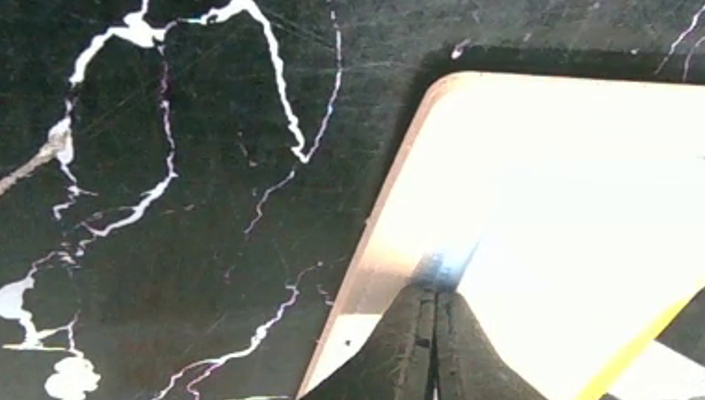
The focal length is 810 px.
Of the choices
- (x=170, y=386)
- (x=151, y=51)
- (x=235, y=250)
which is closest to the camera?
(x=151, y=51)

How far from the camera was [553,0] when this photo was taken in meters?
0.11

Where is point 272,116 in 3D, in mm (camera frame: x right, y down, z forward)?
(-10, -11, 109)

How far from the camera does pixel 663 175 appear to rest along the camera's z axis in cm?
13.8

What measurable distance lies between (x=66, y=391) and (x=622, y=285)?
4.23 inches

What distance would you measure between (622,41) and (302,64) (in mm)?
49

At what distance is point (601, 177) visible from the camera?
13.4cm

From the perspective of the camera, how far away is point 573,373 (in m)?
0.18

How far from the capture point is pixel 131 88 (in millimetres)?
100

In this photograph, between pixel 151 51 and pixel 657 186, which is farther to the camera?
pixel 657 186

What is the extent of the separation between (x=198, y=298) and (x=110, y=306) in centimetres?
1.3

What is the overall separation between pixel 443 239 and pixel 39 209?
63 mm

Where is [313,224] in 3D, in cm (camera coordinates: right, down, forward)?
(-0.6, 0.4, 12.9)

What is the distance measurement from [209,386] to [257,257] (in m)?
0.04

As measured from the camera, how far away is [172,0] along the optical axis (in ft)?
0.30

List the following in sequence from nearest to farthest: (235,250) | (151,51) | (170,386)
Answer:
(151,51)
(235,250)
(170,386)

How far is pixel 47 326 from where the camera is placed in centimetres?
13.0

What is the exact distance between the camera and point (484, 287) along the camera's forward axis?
151 mm

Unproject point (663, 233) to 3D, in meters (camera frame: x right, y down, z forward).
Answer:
(0.061, 0.007, 0.151)

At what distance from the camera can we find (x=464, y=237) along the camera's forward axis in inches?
5.43

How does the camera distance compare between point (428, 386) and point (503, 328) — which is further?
point (503, 328)

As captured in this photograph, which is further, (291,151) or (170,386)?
(170,386)

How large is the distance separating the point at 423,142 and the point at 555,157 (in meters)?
0.02
